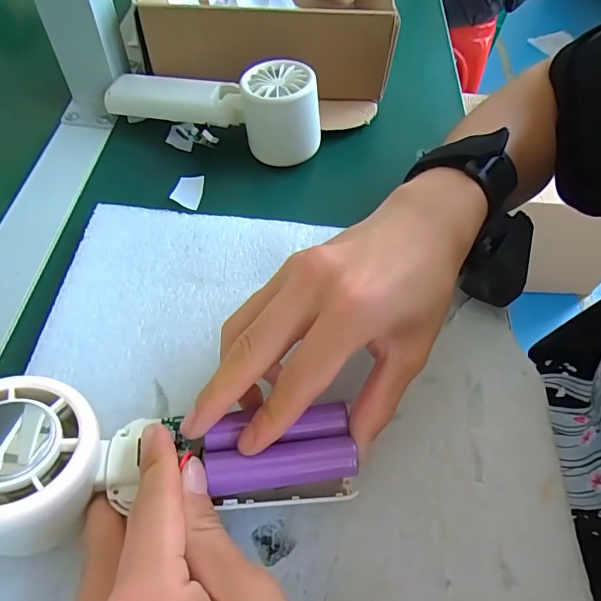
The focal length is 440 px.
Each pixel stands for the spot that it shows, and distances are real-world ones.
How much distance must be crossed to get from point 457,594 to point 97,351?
214 mm

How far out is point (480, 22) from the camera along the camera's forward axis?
1.148m

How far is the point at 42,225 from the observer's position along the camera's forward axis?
0.301 m

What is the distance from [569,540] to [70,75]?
0.453 metres

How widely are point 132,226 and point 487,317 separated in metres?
0.234

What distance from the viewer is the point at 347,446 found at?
195 millimetres

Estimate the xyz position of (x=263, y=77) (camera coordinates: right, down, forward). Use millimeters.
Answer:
(-26, -159, 319)

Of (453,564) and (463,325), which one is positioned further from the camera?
(463,325)

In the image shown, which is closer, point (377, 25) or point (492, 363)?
point (492, 363)

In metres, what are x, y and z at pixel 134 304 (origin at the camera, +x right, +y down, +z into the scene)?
(-0.097, 0.002, 0.261)

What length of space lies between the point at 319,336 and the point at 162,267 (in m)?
0.145

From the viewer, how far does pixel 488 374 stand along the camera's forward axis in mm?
247

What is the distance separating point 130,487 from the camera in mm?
180

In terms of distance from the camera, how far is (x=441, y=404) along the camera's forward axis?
23.4 centimetres

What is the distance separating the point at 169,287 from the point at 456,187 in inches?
6.87

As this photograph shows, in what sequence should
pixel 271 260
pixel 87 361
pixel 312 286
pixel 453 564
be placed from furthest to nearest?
pixel 271 260, pixel 87 361, pixel 453 564, pixel 312 286

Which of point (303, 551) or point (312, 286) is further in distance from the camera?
point (303, 551)

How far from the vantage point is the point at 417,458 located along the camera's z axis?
0.218 m

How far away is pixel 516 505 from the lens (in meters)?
0.208

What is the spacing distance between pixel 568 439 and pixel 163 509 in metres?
0.275

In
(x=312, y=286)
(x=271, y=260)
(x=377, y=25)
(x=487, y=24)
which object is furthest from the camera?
(x=487, y=24)

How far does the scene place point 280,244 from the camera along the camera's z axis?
290 mm

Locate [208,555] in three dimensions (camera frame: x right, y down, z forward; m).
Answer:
(-0.031, 0.087, 0.148)
